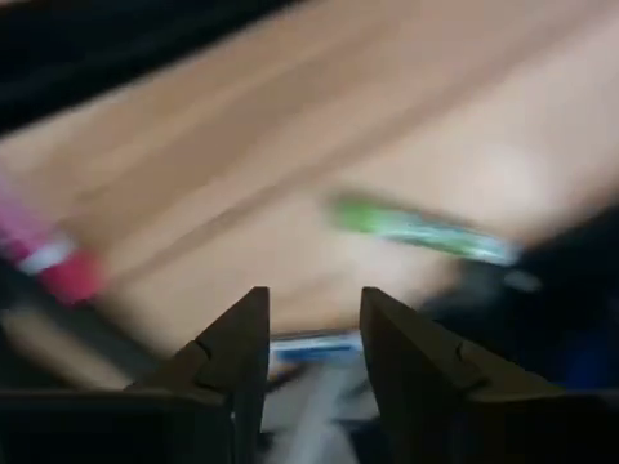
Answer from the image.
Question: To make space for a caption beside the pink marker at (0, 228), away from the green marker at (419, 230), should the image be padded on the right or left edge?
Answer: Left

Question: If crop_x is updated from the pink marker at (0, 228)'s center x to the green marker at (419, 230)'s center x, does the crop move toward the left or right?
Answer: Right

